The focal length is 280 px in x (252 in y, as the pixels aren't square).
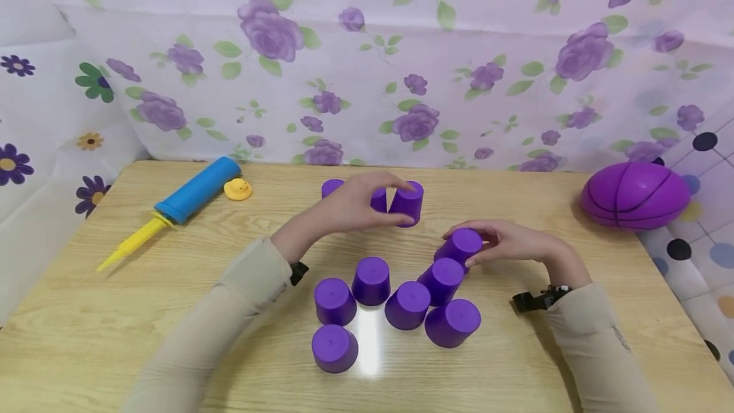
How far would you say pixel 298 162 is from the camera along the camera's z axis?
599 millimetres

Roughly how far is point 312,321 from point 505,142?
503 mm

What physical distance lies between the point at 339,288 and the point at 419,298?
0.100 metres

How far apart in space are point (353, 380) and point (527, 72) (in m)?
0.556

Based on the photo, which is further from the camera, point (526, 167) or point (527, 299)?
point (526, 167)

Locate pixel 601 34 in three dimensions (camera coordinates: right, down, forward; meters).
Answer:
(0.329, -0.271, 0.399)

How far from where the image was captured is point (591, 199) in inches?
19.74

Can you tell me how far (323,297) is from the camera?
0.344m

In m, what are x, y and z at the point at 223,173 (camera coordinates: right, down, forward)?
(-0.281, -0.073, 0.542)

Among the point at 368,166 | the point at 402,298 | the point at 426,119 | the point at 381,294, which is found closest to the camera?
the point at 402,298

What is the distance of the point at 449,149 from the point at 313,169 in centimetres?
28.7

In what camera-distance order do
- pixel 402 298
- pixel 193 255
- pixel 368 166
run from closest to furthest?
pixel 402 298
pixel 193 255
pixel 368 166

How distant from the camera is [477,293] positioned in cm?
45.0

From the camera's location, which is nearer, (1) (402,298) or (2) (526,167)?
(1) (402,298)

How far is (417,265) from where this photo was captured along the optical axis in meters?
0.481

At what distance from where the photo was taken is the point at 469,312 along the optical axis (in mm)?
346

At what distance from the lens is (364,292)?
1.328ft

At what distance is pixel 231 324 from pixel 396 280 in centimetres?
25.8

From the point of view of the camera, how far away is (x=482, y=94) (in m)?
0.472

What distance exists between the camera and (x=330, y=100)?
0.485 m

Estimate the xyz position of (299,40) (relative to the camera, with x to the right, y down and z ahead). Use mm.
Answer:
(-101, -266, 404)

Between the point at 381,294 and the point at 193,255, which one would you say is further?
the point at 193,255

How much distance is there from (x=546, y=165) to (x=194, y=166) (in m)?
0.761
